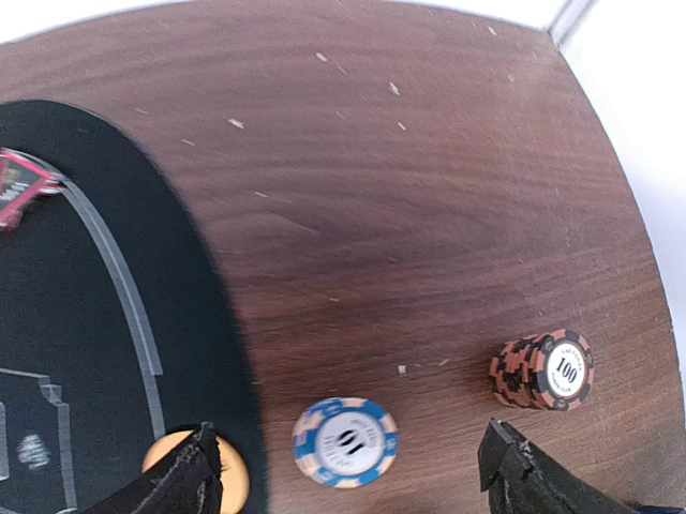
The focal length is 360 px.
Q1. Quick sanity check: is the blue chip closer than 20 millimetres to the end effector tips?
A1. No.

